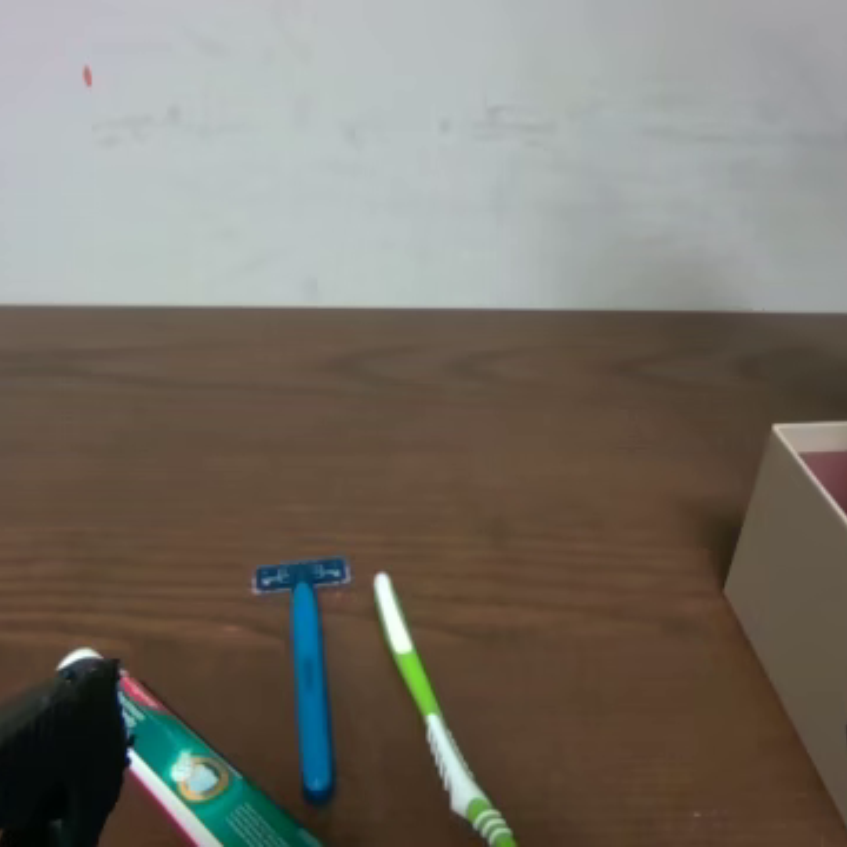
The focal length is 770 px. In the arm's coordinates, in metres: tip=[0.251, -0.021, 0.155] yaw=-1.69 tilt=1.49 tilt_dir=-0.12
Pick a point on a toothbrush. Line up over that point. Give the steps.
Toothbrush: pixel (464, 796)
Spot straight below the gripper: below the image
Offset right in the image ≈ 0.008 m
Offset up in the image ≈ 0.089 m
Image right, in the arm's axes = (cos(yaw), sin(yaw)) = (cos(-1.69), sin(-1.69)) = (-0.119, -0.993)
Image up, in the arm's axes = (-sin(yaw), cos(yaw)) = (0.993, -0.119)
Move = offset right * image right + offset up * image up = 0.008 * (-0.119, -0.993) + 0.089 * (0.993, -0.119) = (0.087, -0.019) m
Goal = tip + move = (0.251, -0.021) + (0.087, -0.019) = (0.338, -0.040) m
Length of the move = sqrt(0.087^2 + (-0.019)^2) = 0.089 m
Lined up to begin with (within 0.02 m)? 0.089 >= 0.02, so no
